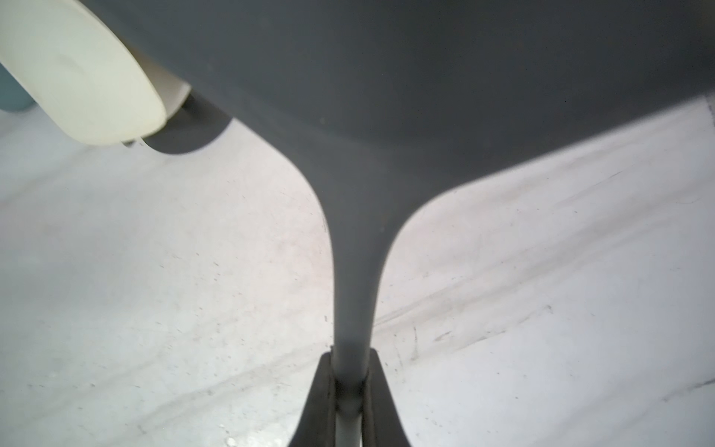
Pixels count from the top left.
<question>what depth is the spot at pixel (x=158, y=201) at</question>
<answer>0.291 m</answer>
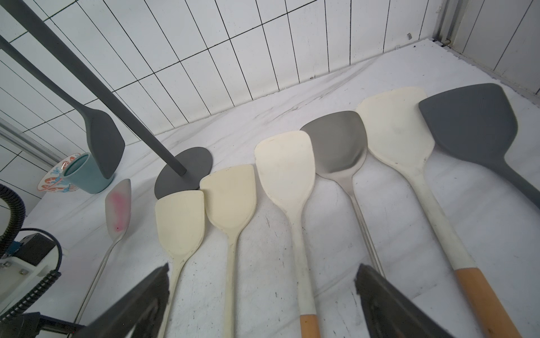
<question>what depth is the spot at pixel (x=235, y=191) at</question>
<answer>0.295 m</answer>
